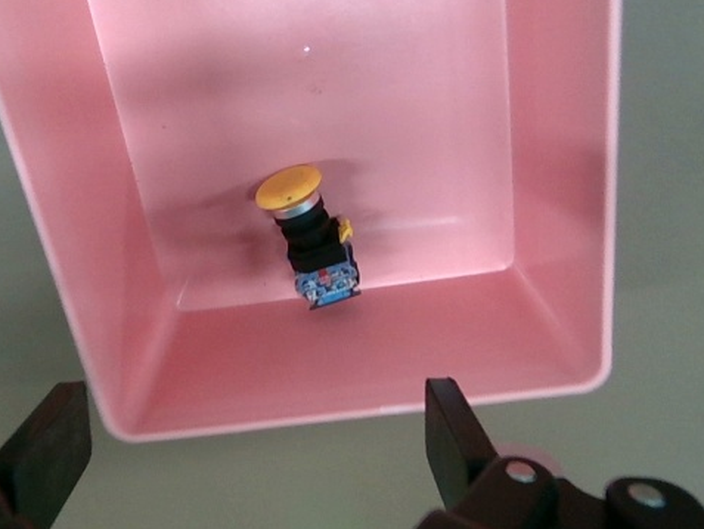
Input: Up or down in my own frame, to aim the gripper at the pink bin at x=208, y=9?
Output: In the tool frame, the vertical direction toward the pink bin at x=208, y=9 is up.
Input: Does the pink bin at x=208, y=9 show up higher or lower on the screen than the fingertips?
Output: In the shot, the pink bin at x=208, y=9 appears higher than the fingertips.
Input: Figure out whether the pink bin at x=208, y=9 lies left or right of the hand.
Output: To bring the tool in line with the pink bin at x=208, y=9, nudge it left.
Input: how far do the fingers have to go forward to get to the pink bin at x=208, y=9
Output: To be level with the pink bin at x=208, y=9, the gripper must still advance 6.1 in.
